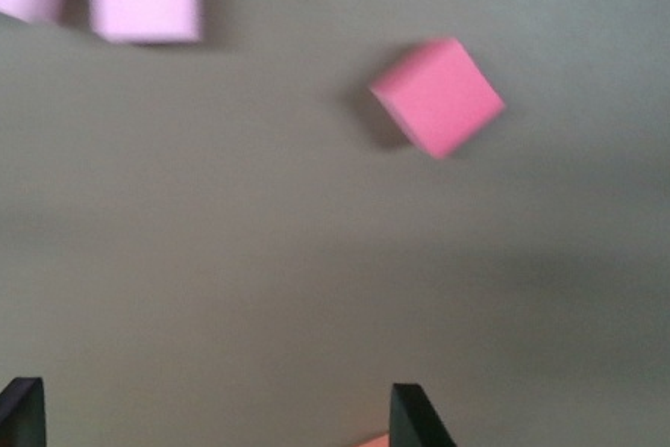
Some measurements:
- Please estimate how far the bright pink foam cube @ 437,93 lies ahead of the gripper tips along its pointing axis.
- Still 0.242 meters.
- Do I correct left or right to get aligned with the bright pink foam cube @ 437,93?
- I'm going with right.
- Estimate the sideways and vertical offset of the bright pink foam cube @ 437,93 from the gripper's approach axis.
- Move the gripper 0.133 meters right and 0.107 meters up.
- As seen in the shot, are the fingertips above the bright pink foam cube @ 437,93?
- No.
